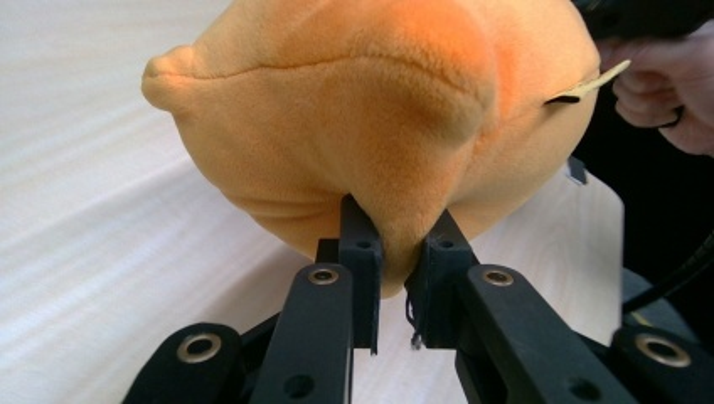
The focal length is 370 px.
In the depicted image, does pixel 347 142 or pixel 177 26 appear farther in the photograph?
pixel 177 26

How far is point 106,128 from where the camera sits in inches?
8.76

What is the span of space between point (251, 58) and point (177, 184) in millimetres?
153

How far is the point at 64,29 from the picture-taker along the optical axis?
0.872 ft

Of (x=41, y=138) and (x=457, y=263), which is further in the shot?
(x=41, y=138)

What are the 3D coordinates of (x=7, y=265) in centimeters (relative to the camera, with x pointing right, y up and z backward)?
(-15.2, -2.7, -15.8)

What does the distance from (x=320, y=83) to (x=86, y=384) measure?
0.151 m

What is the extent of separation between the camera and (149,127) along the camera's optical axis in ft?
0.774

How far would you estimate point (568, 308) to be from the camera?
269 mm

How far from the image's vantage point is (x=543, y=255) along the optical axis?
0.299 meters

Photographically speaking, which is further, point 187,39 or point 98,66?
point 187,39

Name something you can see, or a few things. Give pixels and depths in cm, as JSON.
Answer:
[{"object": "round orange plush toy", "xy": [379, 110], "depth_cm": 7.8}]

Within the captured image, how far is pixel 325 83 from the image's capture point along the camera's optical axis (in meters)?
0.082

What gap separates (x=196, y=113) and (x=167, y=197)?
0.133m

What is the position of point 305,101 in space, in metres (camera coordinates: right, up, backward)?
(-0.012, 0.024, -0.086)

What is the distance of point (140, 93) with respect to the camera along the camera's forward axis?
0.251m

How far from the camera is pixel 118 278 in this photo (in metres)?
0.171

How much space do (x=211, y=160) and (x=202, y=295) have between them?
10.6 centimetres
